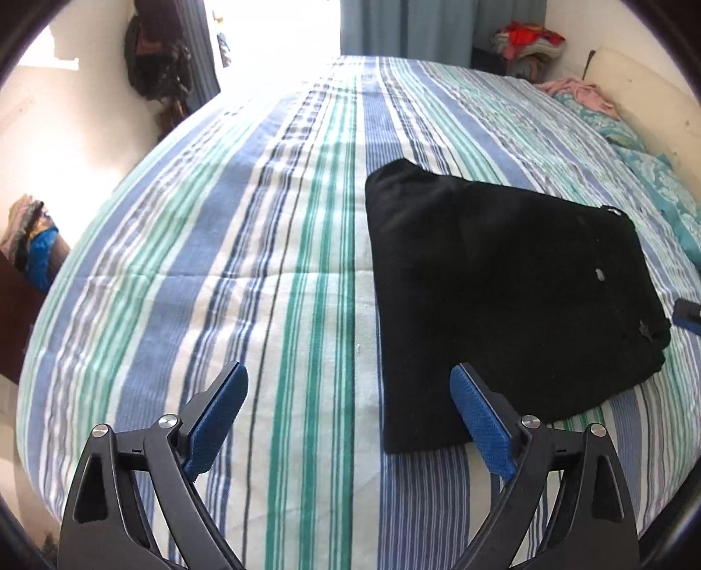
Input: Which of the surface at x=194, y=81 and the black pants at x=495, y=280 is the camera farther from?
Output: The surface at x=194, y=81.
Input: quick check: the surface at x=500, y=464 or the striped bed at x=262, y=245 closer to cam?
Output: That's the surface at x=500, y=464.
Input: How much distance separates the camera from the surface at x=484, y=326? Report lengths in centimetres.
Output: The depth is 18.7 centimetres.
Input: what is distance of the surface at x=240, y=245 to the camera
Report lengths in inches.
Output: Depth: 9.8 inches.
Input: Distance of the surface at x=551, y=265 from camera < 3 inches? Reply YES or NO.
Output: NO
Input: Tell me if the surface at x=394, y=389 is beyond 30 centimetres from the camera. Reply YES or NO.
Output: NO
